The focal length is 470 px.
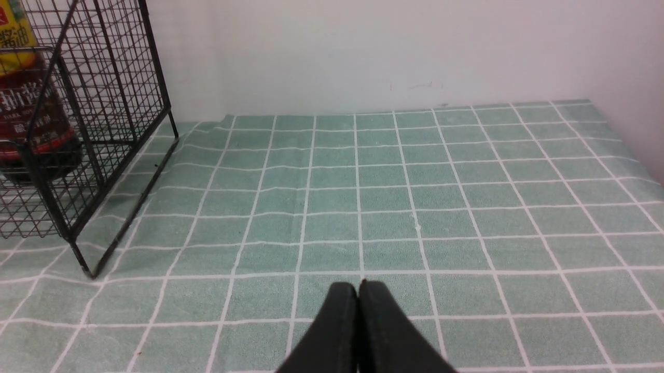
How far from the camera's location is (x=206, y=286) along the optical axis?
39.5cm

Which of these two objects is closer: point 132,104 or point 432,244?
point 432,244

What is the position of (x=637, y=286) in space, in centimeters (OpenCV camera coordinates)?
(22.9, 7.1, 36.7)

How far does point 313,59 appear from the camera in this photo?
0.585 metres

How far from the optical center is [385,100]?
0.621 metres

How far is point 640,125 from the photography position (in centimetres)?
64.5

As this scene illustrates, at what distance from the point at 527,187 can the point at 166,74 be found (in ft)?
1.474

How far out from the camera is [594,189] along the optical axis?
46.8 cm

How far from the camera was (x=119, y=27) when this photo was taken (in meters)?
0.526

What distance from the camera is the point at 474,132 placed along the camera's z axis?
0.572m

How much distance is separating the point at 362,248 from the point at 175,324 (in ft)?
0.545

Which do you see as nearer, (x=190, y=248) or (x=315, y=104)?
(x=190, y=248)

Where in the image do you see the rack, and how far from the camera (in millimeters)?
(119, 109), 578 millimeters

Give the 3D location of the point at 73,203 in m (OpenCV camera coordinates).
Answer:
(-0.256, 0.008, 0.452)

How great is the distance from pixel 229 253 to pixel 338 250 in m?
0.100

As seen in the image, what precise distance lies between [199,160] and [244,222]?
141 mm

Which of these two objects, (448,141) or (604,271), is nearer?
(604,271)

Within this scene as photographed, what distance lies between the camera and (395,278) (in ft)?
1.276
